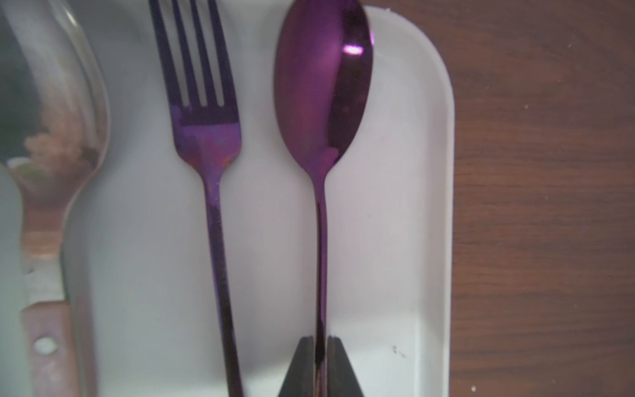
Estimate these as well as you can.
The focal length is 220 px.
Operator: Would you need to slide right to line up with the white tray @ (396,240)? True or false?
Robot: True
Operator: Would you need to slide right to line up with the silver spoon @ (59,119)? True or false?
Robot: False
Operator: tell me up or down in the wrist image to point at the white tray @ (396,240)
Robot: Up
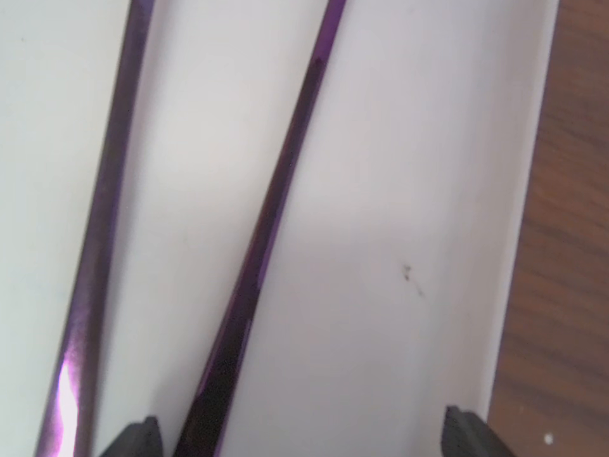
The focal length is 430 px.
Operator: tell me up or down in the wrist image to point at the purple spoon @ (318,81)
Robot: Up
